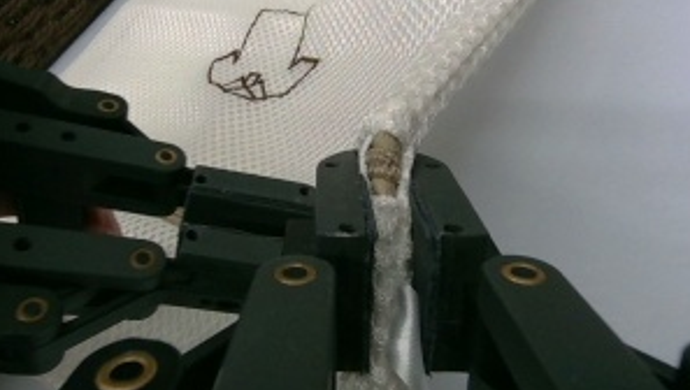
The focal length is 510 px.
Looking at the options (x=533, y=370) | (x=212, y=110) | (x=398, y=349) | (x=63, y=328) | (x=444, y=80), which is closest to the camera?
(x=533, y=370)

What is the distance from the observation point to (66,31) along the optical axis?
0.317m

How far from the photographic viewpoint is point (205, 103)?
0.236 meters

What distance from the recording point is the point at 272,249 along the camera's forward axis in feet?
0.412

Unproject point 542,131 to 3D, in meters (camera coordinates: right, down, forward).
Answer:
(0.066, -0.021, 0.168)

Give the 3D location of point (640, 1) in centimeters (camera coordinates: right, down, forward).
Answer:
(11.0, -7.2, 18.5)

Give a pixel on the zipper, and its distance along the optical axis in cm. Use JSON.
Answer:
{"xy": [379, 161], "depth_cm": 10.5}

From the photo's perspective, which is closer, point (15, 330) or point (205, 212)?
point (15, 330)

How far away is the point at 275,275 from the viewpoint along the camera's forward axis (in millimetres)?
72

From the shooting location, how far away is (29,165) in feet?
0.440

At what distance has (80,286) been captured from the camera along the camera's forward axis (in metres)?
0.118

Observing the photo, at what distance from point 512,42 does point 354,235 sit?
147 mm

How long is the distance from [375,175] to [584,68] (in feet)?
0.377

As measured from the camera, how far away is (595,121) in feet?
0.537

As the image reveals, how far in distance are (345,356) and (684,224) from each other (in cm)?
11.0

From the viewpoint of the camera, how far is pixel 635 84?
0.547 ft

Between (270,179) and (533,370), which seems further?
(270,179)

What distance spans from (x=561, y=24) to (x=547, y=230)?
9.0cm

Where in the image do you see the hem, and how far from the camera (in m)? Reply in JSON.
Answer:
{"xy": [391, 268], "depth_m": 0.091}
